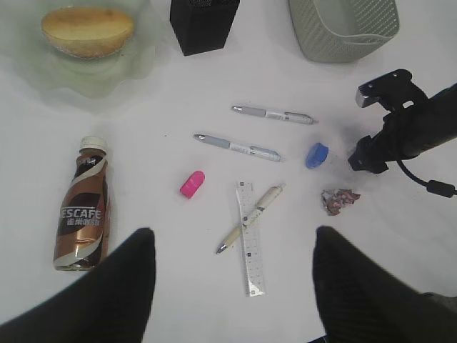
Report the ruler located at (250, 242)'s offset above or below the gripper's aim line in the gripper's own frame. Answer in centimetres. Down: 21.5 centimetres.
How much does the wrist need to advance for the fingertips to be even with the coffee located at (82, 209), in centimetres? Around 25.8 centimetres.
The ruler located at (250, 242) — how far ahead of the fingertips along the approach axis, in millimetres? Around 319 millimetres.
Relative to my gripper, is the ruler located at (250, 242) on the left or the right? Right.
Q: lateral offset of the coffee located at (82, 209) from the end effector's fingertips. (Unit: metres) Left: 0.174 metres.
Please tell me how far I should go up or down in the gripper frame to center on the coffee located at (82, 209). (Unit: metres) Down: 0.128 metres.
